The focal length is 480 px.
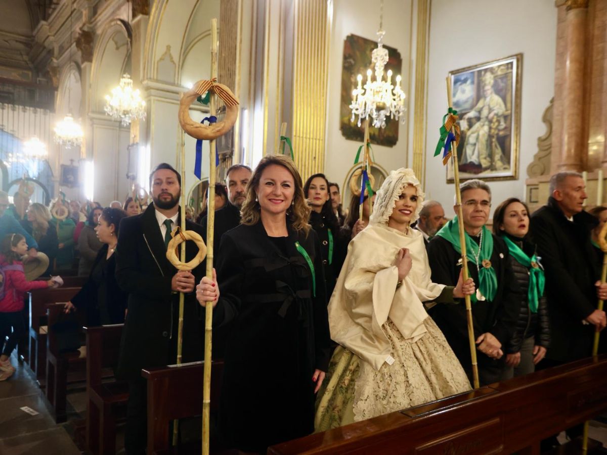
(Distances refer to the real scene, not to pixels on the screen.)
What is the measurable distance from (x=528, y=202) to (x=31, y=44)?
2037cm

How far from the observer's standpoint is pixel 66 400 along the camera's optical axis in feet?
13.5

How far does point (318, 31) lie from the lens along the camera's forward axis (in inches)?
300

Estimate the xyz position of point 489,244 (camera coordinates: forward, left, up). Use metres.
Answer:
(2.75, -1.08, -0.10)

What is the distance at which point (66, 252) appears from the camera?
269 inches

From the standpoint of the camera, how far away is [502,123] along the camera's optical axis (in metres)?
8.22

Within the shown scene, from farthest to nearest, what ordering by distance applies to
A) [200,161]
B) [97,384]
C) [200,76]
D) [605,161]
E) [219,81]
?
[200,76]
[219,81]
[605,161]
[97,384]
[200,161]

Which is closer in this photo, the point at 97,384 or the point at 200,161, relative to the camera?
the point at 200,161

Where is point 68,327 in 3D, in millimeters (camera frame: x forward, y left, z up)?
(4184, 2071, -879)

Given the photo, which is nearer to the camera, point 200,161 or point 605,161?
point 200,161

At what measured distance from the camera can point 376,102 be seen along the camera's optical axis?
302 inches

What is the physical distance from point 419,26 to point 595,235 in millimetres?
7158

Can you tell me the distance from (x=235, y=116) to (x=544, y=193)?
21.9ft

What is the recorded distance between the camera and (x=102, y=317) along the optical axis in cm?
379

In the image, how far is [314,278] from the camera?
215 cm

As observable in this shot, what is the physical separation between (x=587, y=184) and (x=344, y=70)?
4.36 m

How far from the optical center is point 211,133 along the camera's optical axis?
6.31 ft

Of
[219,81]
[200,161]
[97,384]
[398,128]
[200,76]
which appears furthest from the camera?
[200,76]

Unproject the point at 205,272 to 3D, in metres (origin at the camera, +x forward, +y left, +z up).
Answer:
(2.76, 0.57, -0.26)

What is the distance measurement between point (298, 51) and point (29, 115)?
52.6 ft

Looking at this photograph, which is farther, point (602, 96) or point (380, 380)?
point (602, 96)

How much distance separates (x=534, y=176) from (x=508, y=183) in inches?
20.4

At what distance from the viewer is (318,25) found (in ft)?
25.0
